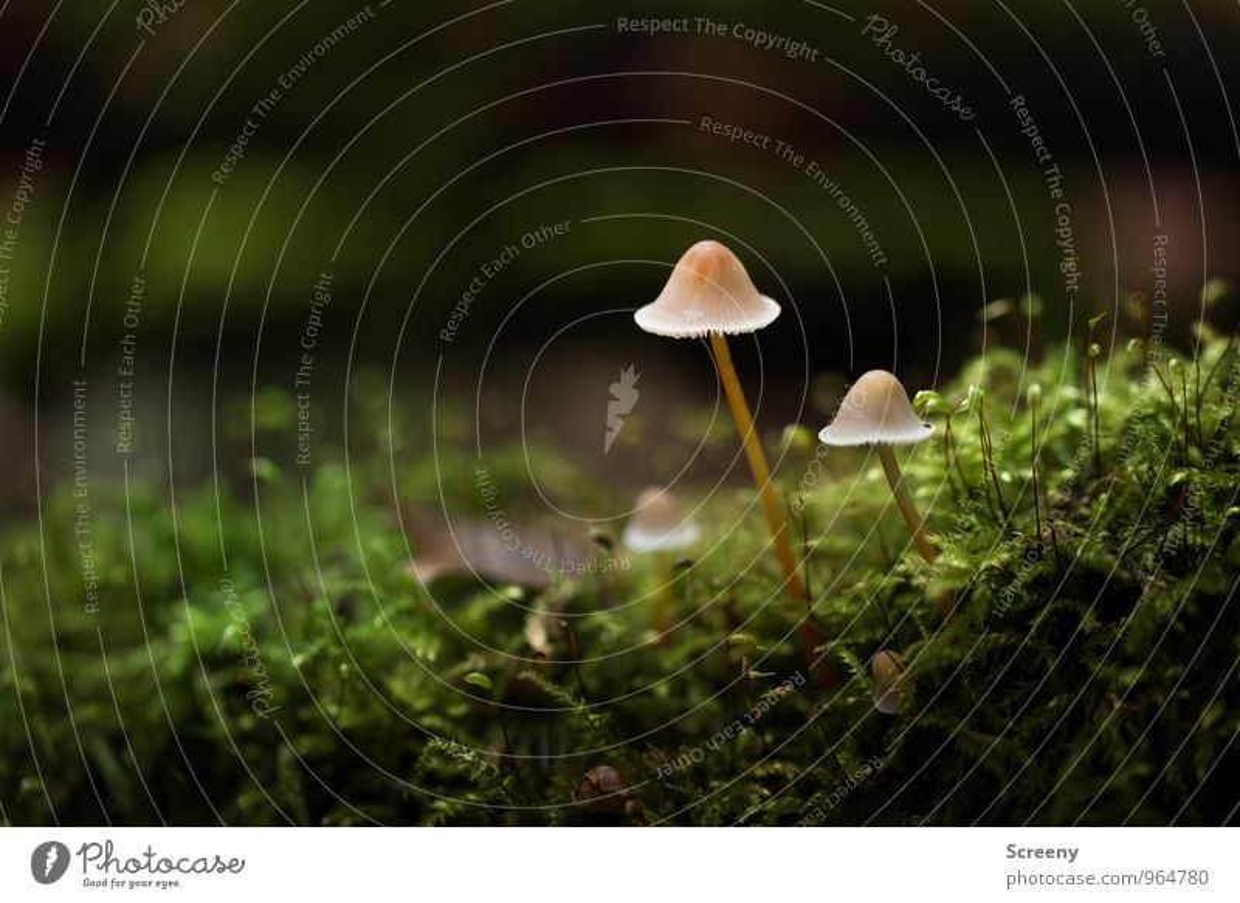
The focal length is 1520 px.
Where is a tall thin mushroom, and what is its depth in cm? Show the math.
Location: (721, 316)
Opposite edges: (690, 248), (811, 648)
Apparent span = √((811 − 690)² + (648 − 248)²) = 418 px
Physical span ≈ 4.8 cm
Distance from the camera = focal length × physical span ÷ apparent span = 1520 × 4.8 ÷ 418 = 17.5 cm
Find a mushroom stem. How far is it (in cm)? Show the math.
Location: (757, 463)
Opposite edges: (716, 333), (800, 600)
Apparent span = √((800 − 716)² + (600 − 333)²) = 280 px
Physical span ≈ 3.2 cm
Distance from the camera = focal length × physical span ÷ apparent span = 1520 × 3.2 ÷ 280 = 17.4 cm
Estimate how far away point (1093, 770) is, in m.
0.155
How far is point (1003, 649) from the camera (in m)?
0.162
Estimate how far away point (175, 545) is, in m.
0.235
